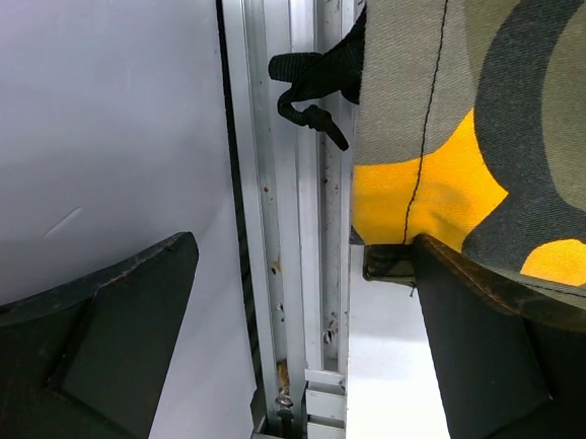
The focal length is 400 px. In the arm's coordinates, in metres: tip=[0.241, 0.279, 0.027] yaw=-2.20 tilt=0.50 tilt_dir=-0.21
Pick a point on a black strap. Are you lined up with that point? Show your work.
Black strap: at (316, 74)
Where the gripper would land: (323, 204)
Gap right in the image ≈ 0.002 m
Gap up in the image ≈ 0.060 m
Image right, in the arm's axes = (cos(yaw), sin(yaw)) = (cos(-2.20), sin(-2.20)) = (-0.589, -0.808)
Image up, in the arm's axes = (-sin(yaw), cos(yaw)) = (0.808, -0.589)
Move = gap right * image right + gap up * image up = 0.002 * (-0.589, -0.808) + 0.060 * (0.808, -0.589) = (0.047, -0.037) m
New position = tip + move = (0.241, 0.279) + (0.047, -0.037) = (0.288, 0.242) m
Length of the move = sqrt(0.047^2 + (-0.037)^2) = 0.060 m
Lined up (within 0.02 m)? 0.060 >= 0.02, so no
